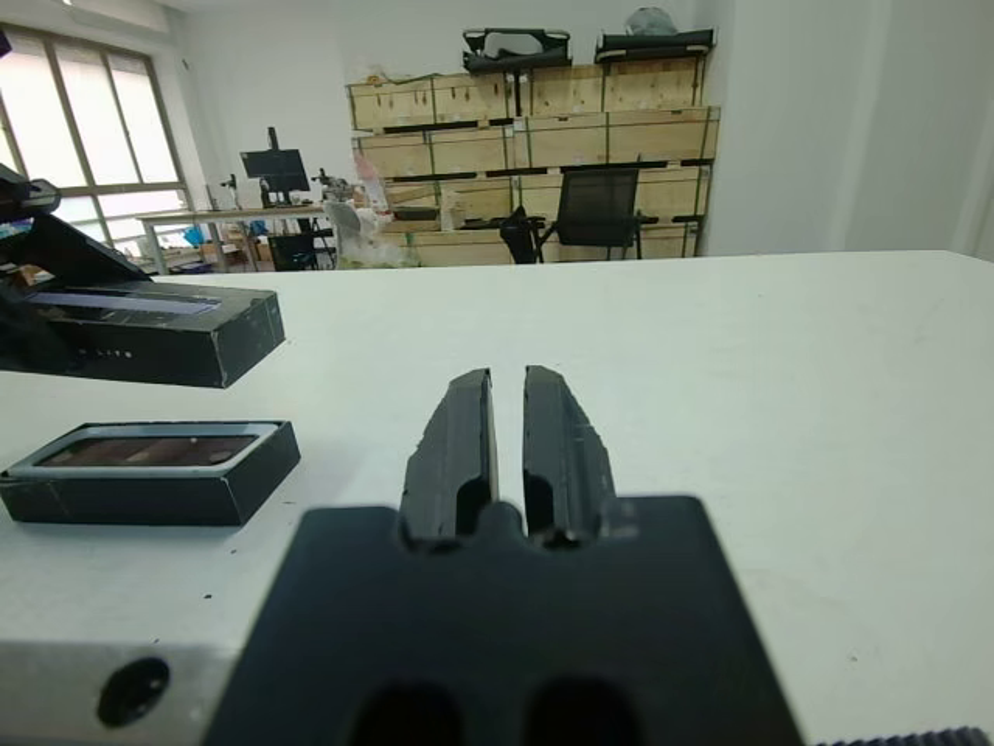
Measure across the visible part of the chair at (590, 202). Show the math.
True size ≈ 38.5 cm
Opposite edges: (590, 167), (592, 246)
Size in pixels = √((592 - 590)² + (246 - 167)²) = 79 px
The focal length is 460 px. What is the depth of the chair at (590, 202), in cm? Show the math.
Distance = focal length · true size / size in pixels = 460 · 38.5 / 79 = 224.2 cm
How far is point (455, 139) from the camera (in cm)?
278.6
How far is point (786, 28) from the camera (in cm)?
199.7
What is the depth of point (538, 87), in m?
2.596
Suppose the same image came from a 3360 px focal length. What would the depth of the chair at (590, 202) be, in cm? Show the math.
Distance = focal length · true size / size in pixels = 3360 · 38.5 / 79 = 1637.5 cm
